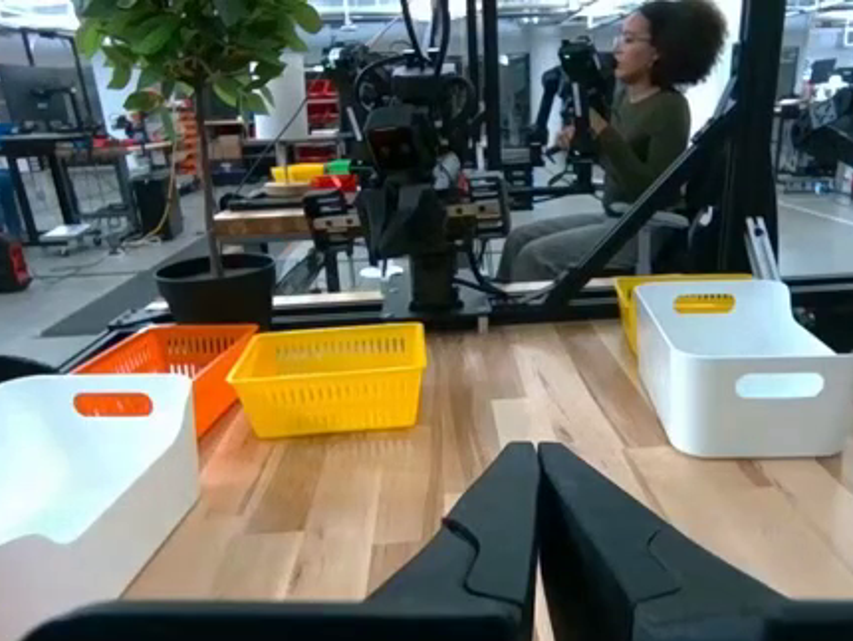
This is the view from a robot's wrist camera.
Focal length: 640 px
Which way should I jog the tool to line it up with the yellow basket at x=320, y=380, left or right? left
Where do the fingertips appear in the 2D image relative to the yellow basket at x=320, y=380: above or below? below
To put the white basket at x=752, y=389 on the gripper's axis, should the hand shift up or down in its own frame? down
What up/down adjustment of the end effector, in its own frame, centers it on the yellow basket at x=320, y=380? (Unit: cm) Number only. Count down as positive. 13.3
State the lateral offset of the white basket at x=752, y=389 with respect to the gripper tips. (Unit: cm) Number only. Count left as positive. -17.6
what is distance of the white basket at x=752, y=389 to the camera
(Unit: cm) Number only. 45.1
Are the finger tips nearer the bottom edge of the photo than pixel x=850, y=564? no
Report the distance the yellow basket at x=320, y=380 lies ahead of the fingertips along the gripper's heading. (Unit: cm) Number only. 38.5
